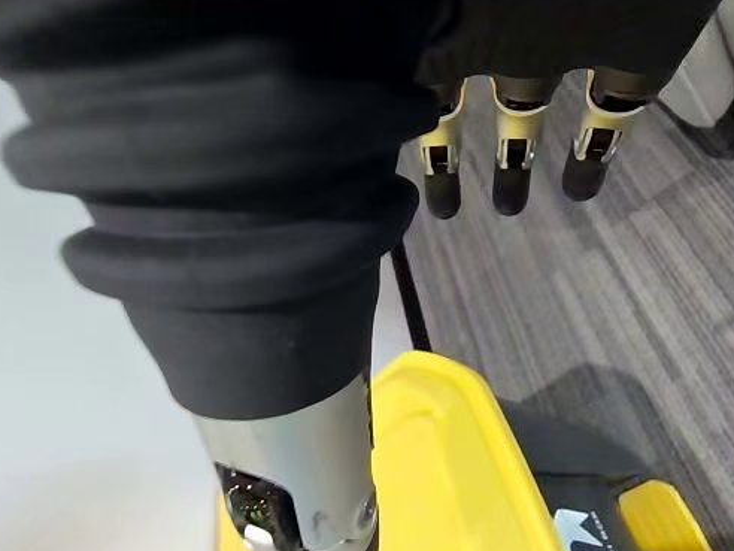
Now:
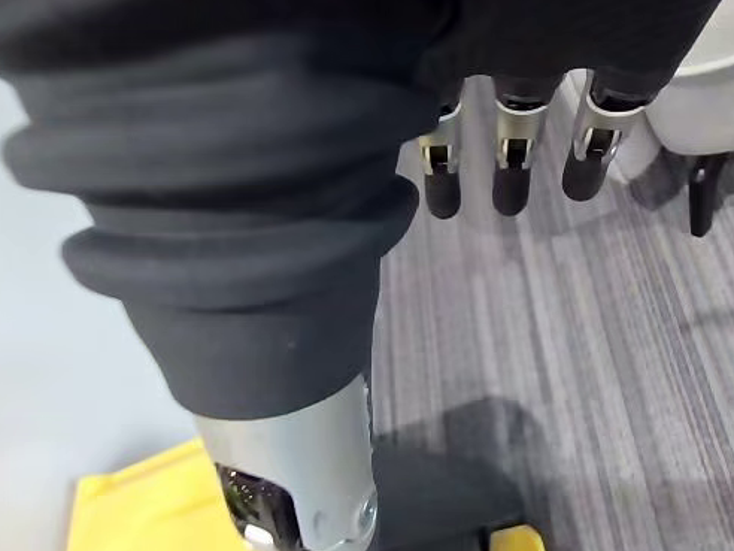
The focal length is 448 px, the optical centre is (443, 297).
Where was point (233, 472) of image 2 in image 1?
on the gripper
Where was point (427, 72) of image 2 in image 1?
on the gripper
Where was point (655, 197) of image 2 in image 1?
[731, 147]
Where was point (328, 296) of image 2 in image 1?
on the gripper
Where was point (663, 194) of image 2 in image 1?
out of view
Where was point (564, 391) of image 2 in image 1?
[693, 361]
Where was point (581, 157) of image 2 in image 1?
on the gripper
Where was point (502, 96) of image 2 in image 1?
on the gripper
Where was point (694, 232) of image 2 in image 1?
out of view
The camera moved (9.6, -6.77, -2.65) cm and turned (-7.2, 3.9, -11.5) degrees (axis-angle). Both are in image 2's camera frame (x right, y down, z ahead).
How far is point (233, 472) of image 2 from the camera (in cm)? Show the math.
In image 1: it moves with the camera, so can't triangulate
Estimated depth ≈ 6.6 cm
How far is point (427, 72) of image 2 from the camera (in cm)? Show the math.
In image 1: it moves with the camera, so can't triangulate
Estimated depth ≈ 5.7 cm
